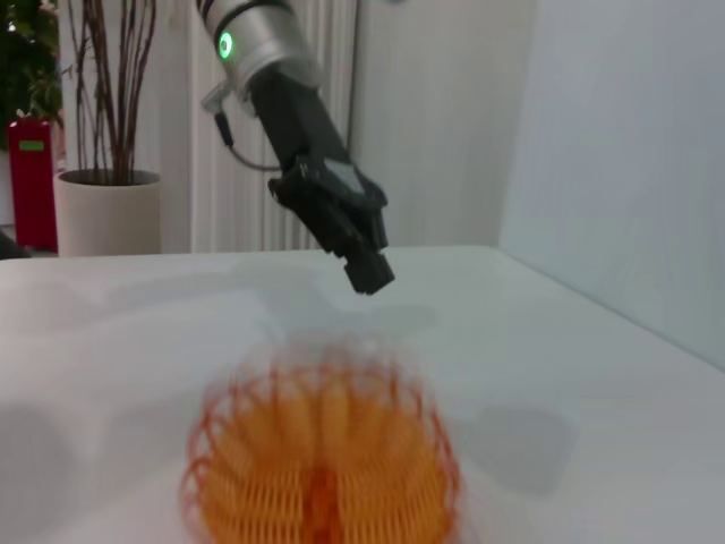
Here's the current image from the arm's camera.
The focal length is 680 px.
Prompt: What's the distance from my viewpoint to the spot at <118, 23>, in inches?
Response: 84.3 in

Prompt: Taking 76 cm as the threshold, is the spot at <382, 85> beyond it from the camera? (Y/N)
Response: Y

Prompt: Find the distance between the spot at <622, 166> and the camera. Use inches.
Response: 26.0 in

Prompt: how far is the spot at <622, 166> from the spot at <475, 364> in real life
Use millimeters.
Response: 271 mm

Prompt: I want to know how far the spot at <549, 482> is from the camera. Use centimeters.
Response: 38.5 cm

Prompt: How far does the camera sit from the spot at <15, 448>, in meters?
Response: 0.382 m

